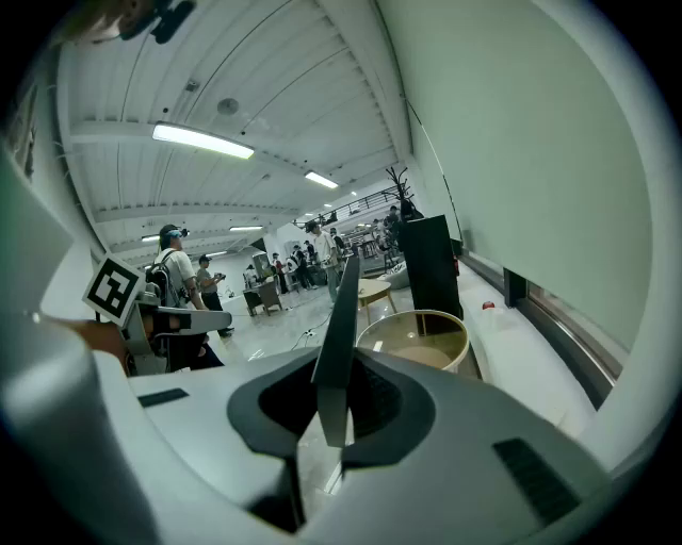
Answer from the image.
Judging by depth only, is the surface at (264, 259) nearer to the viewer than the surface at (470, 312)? no
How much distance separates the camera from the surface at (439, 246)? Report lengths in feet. 3.8 ft
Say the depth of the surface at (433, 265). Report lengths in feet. 4.0 ft
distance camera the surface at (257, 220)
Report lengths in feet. 15.5 ft
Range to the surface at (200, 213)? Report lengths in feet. 9.3 ft
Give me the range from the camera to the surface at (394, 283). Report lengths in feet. 9.4 ft
